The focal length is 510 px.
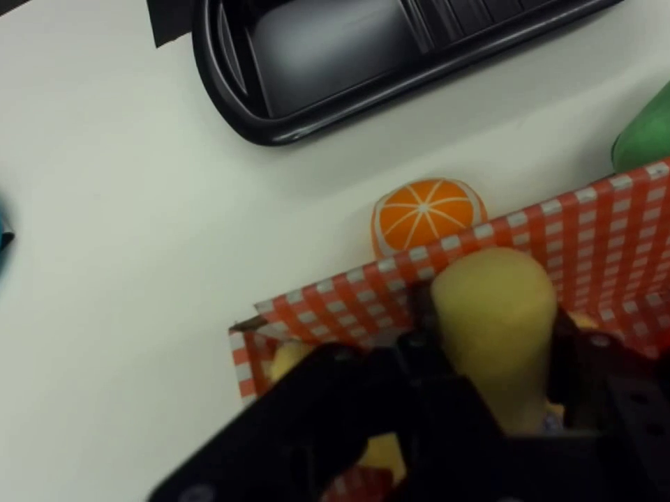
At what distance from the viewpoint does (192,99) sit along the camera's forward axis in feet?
1.113

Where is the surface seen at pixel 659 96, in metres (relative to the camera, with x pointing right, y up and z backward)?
(0.136, 0.065, -0.205)

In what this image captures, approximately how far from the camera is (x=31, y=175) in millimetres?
365

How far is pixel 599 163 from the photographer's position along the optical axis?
0.798ft

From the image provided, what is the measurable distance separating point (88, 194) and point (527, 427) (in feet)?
1.005

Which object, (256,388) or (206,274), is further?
(206,274)

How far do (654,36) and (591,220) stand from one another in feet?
0.573

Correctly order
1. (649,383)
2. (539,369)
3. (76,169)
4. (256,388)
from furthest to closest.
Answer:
(76,169) → (256,388) → (539,369) → (649,383)

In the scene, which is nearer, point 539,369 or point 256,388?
point 539,369

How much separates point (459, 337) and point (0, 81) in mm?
415

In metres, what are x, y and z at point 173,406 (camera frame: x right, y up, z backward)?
(-0.086, -0.084, -0.284)

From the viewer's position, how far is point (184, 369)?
28.8cm

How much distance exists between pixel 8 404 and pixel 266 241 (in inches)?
7.13

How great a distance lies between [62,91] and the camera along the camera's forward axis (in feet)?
1.242

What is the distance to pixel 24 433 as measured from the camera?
1.017 feet

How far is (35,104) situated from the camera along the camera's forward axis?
382 mm

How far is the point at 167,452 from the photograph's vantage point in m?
0.279

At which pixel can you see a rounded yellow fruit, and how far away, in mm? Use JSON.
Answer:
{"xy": [494, 289], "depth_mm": 129}
